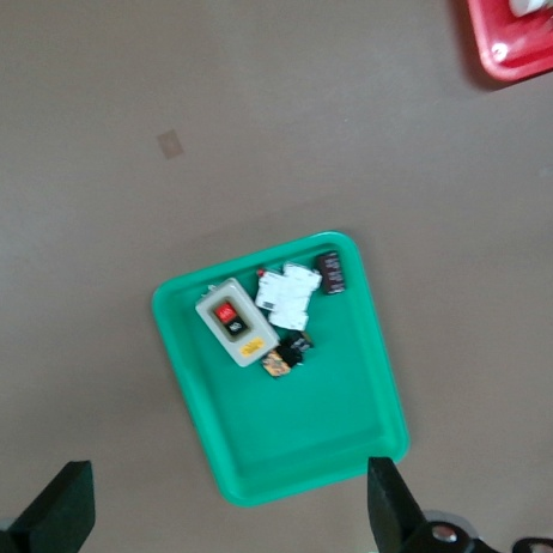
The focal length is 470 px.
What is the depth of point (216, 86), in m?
0.542
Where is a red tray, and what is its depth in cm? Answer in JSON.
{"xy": [520, 48], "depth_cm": 53.7}
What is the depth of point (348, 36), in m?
0.533
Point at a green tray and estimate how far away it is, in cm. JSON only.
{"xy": [299, 431], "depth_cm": 63.7}
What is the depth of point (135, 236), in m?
0.576
